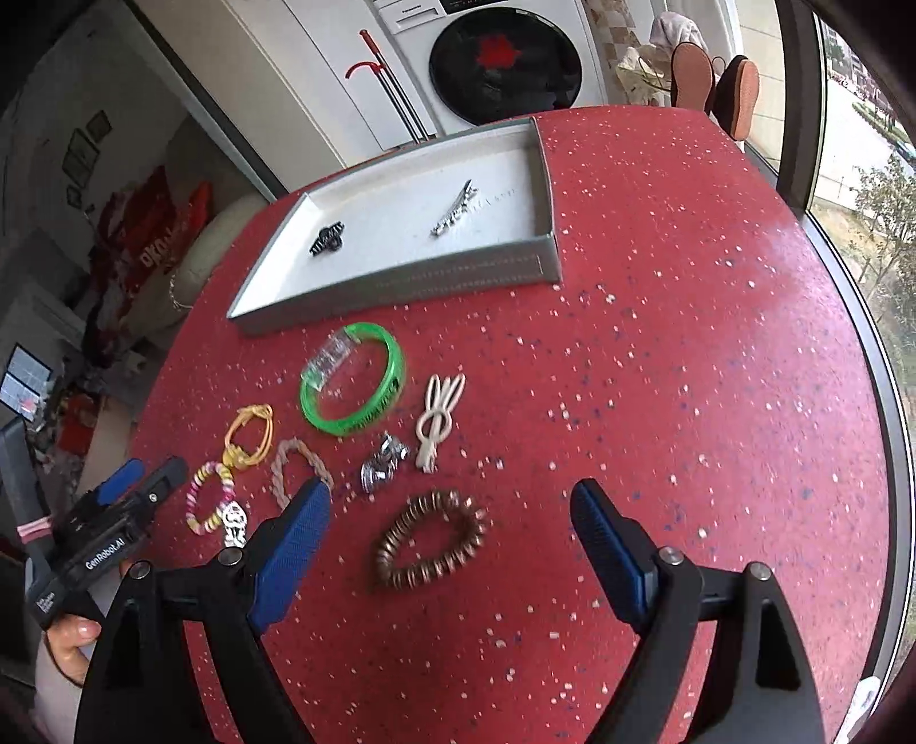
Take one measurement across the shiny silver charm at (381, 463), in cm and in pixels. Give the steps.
True size ≈ 3.4 cm
Edge pixels: (362, 490), (399, 440)
Apparent size = √((399 - 362)² + (490 - 440)²) = 62 px
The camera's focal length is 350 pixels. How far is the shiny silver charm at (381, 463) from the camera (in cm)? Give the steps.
Depth = focal length × true size / apparent size = 350 × 3.4 / 62 = 19.2 cm
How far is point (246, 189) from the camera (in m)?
1.08
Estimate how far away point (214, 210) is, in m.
1.19
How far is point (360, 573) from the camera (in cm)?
16.2
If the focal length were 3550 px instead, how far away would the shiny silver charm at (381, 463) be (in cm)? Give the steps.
Depth = focal length × true size / apparent size = 3550 × 3.4 / 62 = 194.7 cm
